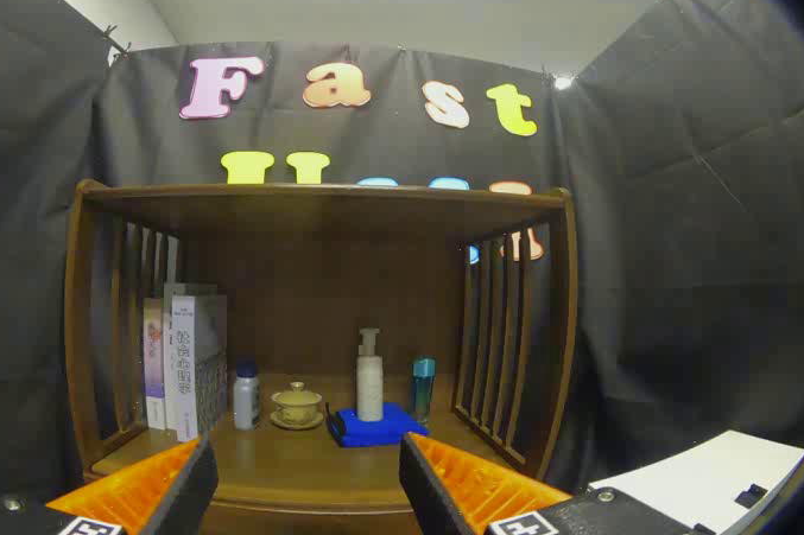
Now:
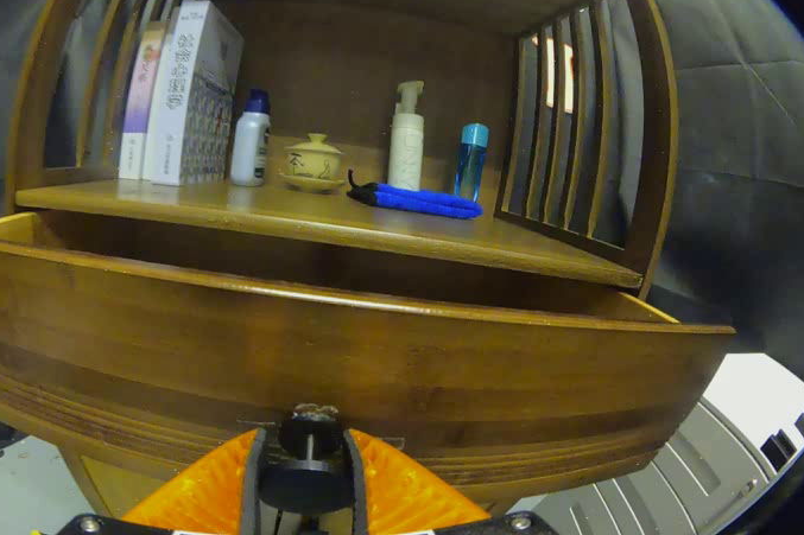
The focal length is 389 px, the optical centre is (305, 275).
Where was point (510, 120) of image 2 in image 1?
[460, 327]
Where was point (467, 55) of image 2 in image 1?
[417, 275]
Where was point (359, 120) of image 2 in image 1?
[331, 354]
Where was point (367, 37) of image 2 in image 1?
[329, 276]
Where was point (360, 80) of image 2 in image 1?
[328, 318]
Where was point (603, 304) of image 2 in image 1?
hidden
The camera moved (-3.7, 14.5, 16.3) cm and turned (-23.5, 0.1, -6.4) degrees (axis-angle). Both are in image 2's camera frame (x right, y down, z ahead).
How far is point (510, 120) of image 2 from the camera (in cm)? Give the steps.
In image 1: (460, 327)
Lens distortion: too large to triangulate
Depth by eye: about 50.9 cm
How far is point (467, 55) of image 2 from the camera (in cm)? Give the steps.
In image 1: (417, 275)
Lens distortion: too large to triangulate
Depth by eye: about 48.1 cm
